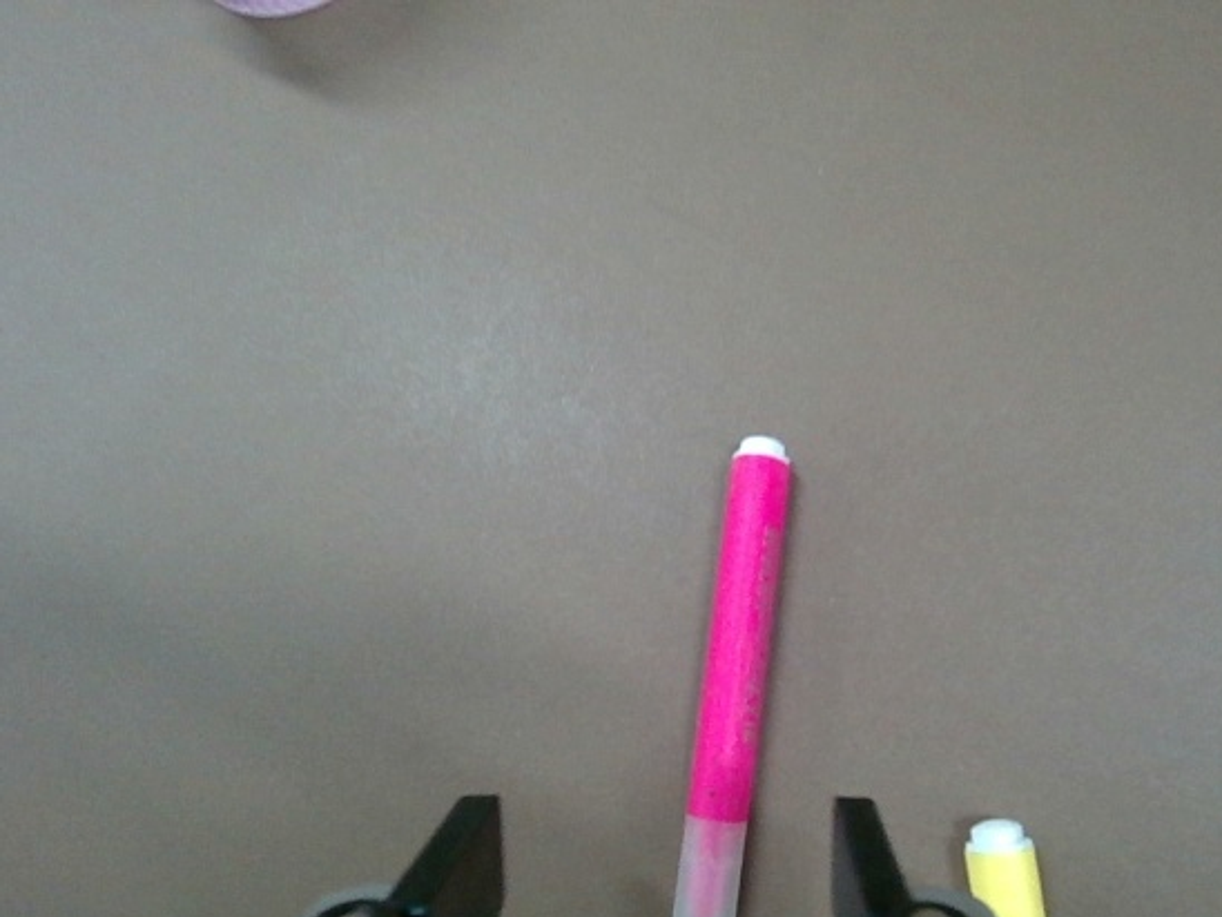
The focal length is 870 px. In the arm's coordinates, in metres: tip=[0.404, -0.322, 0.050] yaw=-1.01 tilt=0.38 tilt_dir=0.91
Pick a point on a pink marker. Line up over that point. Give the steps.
Pink marker: pixel (736, 703)
Where the gripper would land: (705, 853)
Offset right in the picture ≈ 0.009 m
Offset up in the picture ≈ 0.035 m
Picture right, in the arm's axes = (cos(yaw), sin(yaw)) = (cos(-1.01), sin(-1.01)) = (0.532, -0.847)
Picture up, in the arm's axes = (-sin(yaw), cos(yaw)) = (0.847, 0.532)
Move = offset right × picture right + offset up × picture up = 0.009 × (0.532, -0.847) + 0.035 × (0.847, 0.532) = (0.034, 0.011) m
Target = tip + move = (0.404, -0.322) + (0.034, 0.011) = (0.438, -0.311) m
Length of the move = √(0.034² + 0.011²) = 0.036 m
Lined up already (within 0.02 m)? 0.036 ≥ 0.02, so no
